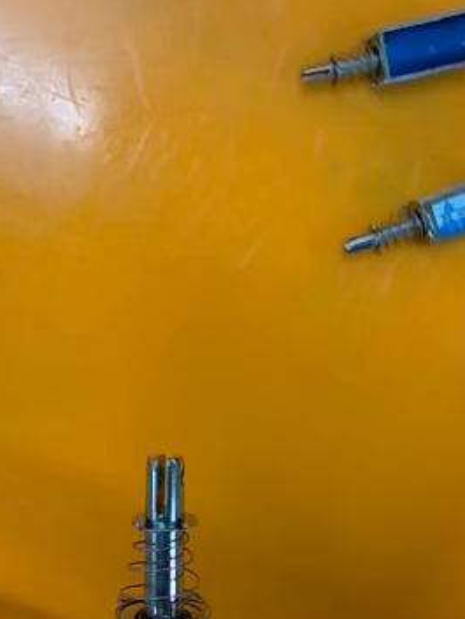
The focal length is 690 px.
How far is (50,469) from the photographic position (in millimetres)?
224

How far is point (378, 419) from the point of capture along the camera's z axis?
0.774ft

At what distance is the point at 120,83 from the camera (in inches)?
8.24

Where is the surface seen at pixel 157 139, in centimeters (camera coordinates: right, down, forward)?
(-2.3, -5.1, 21.3)

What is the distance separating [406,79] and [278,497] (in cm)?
13.7

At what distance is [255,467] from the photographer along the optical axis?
0.764 ft

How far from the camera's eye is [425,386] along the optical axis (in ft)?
0.774

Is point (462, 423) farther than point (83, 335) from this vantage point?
Yes

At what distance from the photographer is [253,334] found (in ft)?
0.741

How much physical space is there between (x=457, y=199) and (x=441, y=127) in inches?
1.04

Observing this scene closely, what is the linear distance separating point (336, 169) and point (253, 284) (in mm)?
44

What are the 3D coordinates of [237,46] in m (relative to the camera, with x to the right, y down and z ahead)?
(0.001, -0.078, 0.212)

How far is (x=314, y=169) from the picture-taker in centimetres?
22.1

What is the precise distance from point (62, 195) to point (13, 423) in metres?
0.075

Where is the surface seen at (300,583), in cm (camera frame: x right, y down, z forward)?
(2.4, 9.8, 24.1)

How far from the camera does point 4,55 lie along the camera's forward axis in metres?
0.204

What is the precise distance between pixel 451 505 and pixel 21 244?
171 mm

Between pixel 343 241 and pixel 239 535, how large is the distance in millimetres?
106

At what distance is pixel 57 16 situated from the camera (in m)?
0.204

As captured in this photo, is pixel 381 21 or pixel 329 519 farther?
pixel 329 519

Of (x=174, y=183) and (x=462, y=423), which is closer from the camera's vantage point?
(x=174, y=183)
